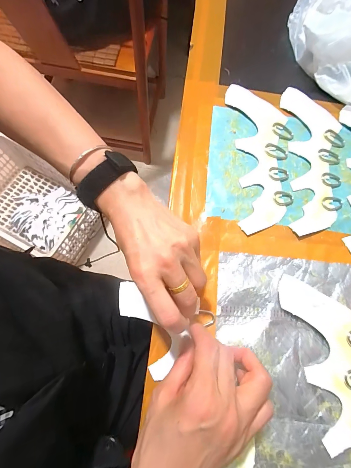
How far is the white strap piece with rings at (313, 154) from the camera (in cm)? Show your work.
Opposite edges: (292, 87), (303, 236)
Physical size: about 20.6 cm
Apparent size = sqrt((303 - 292)^2 + (236 - 87)^2) = 149 px
Focal length: about 240 px
Distance from the camera = focal length * physical size / apparent size = 240 * 20.6 / 149 = 33.2 cm
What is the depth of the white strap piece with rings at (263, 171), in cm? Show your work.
Opposite edges: (236, 84), (253, 233)
Physical size: about 20.4 cm
Apparent size = sqrt((253 - 236)^2 + (233 - 84)^2) = 150 px
Distance from the camera = focal length * physical size / apparent size = 240 * 20.4 / 150 = 32.6 cm
